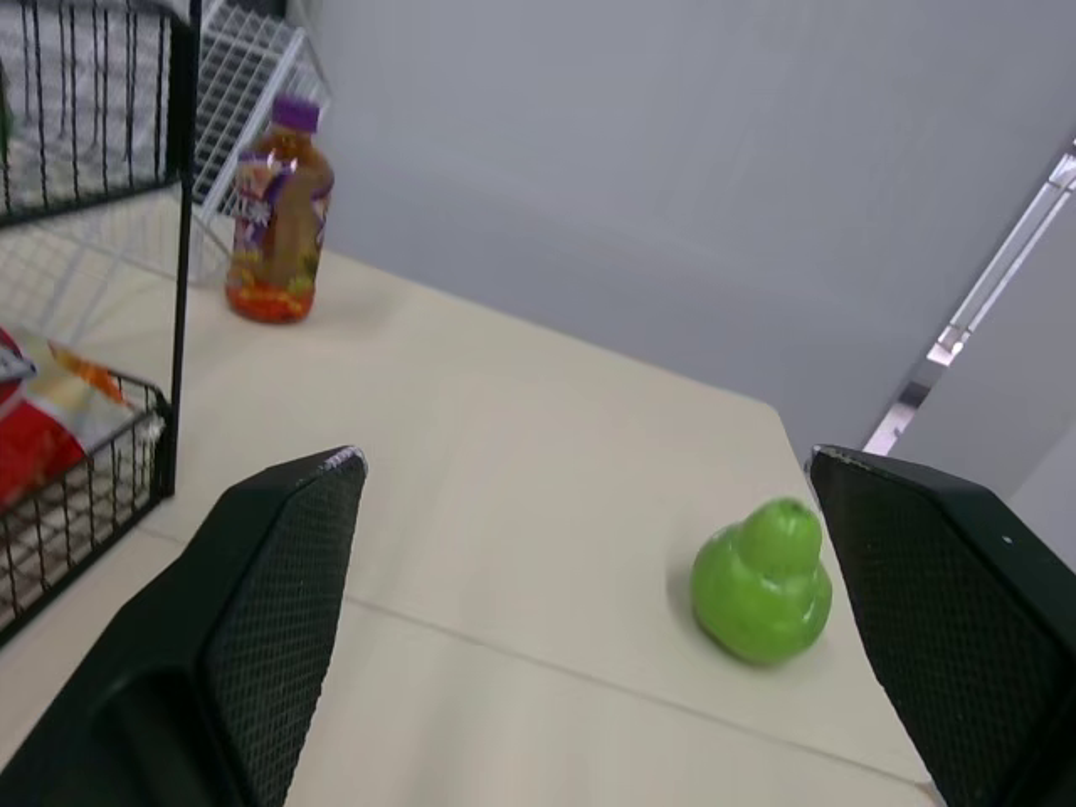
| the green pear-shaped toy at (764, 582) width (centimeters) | 6.9 |
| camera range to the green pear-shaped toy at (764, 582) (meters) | 0.307 |
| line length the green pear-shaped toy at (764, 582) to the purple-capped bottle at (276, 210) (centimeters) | 37.2 |
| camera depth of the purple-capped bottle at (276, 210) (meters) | 0.430 |
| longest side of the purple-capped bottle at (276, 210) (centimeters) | 15.1 |
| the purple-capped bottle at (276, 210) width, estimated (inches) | 2.2 |
